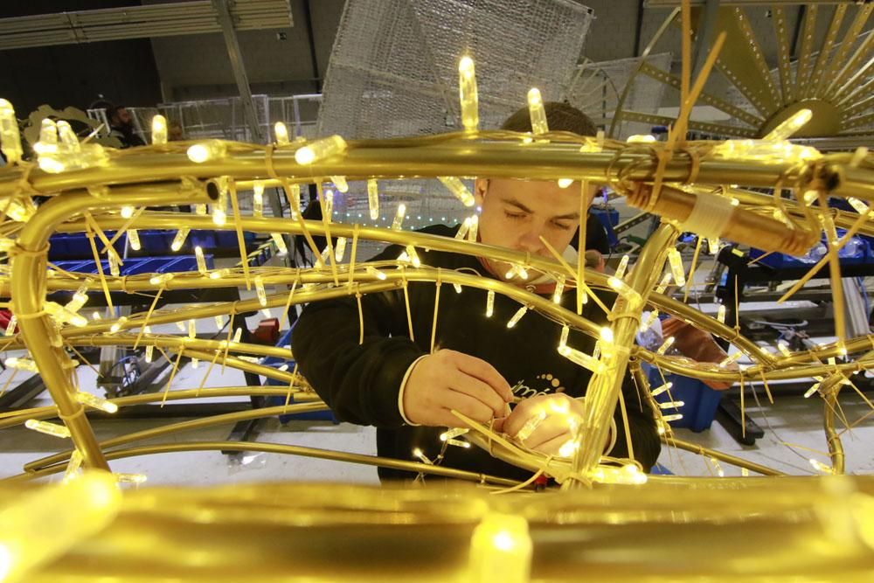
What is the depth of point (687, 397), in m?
1.432
